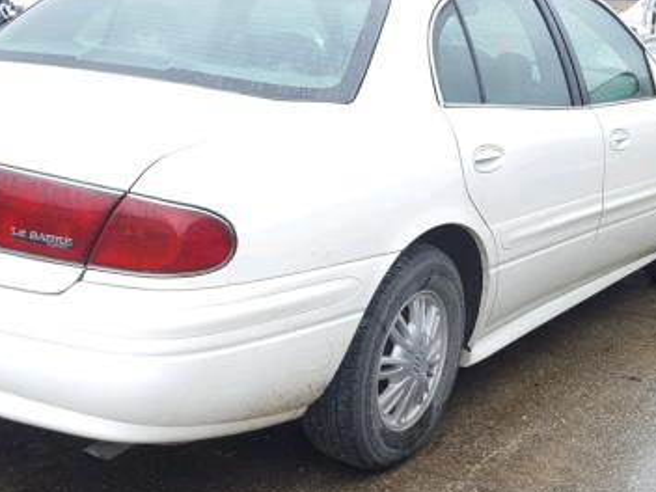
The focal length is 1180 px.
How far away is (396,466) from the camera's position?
3.71 m

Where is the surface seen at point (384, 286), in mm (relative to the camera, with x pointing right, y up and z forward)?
(161, -114, 3361)

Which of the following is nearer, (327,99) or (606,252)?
(327,99)

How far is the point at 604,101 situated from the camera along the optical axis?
469 centimetres

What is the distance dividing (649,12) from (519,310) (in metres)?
6.62

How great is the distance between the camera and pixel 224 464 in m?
3.67

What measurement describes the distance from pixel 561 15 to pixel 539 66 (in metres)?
0.42

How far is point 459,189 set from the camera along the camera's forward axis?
359cm

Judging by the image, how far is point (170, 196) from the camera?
8.94ft

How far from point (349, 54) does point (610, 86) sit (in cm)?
167

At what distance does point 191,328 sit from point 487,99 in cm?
161

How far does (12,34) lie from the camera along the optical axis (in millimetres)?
4015

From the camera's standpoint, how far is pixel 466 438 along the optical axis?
13.2 feet

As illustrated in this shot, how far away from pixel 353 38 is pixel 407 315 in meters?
0.86

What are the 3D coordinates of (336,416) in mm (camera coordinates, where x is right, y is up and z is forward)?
(23, -487, 3374)

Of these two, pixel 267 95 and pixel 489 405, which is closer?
pixel 267 95

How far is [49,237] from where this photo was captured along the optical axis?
278 cm

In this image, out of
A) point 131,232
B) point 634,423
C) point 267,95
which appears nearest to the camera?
point 131,232

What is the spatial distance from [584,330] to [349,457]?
6.93ft

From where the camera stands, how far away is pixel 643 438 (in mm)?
4130

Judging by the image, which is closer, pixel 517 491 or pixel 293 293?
pixel 293 293

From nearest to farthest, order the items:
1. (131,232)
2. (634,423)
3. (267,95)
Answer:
(131,232)
(267,95)
(634,423)

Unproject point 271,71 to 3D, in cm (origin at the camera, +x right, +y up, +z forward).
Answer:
(-17, 52, 347)
